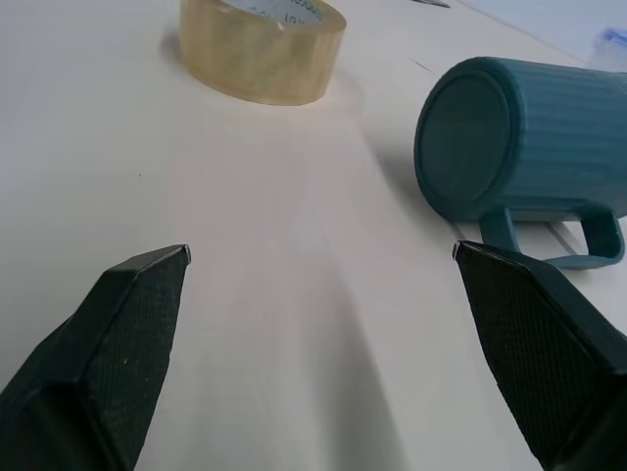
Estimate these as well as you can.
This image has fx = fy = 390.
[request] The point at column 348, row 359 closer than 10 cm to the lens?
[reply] No.
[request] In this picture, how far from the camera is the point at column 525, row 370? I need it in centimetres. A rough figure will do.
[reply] 7 cm.
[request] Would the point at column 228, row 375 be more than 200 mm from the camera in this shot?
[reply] No.
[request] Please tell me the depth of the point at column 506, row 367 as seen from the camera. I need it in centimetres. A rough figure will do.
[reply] 8 cm.
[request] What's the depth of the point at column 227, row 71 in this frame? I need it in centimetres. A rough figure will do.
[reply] 24 cm.
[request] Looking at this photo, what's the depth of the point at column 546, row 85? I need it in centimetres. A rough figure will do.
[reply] 17 cm.
